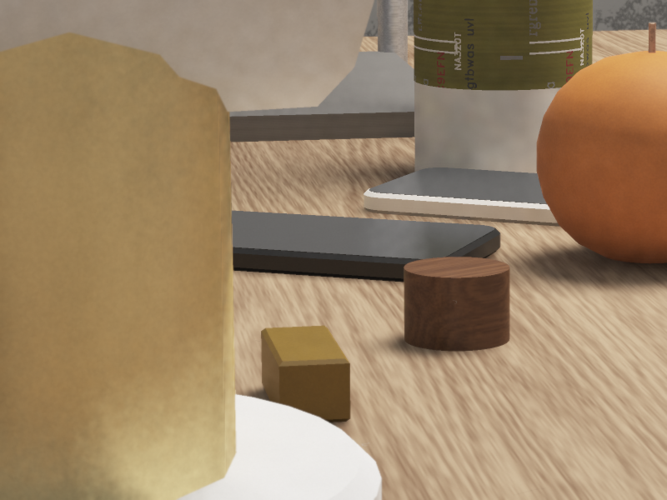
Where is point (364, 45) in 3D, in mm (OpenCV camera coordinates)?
(20, -129, 1561)

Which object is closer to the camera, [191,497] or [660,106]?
[191,497]

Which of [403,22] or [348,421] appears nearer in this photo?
[348,421]

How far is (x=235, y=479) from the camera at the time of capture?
48.1cm

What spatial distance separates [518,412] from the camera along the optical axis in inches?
26.23

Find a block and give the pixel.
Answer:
(306,371)

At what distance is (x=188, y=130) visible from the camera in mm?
461

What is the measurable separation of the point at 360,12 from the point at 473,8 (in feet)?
1.853

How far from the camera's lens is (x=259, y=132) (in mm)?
1160

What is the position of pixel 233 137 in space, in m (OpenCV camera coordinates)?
(-0.047, -0.053, 1.159)

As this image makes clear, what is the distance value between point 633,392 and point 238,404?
180 millimetres

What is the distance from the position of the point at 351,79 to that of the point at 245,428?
2.565ft

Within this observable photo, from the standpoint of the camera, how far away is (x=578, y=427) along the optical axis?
650mm

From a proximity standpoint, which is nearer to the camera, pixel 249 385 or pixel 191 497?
pixel 191 497

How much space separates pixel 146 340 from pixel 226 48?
56 mm

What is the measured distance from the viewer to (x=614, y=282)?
0.832m

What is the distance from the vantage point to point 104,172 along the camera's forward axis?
0.448 metres

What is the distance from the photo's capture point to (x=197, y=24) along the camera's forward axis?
447 millimetres
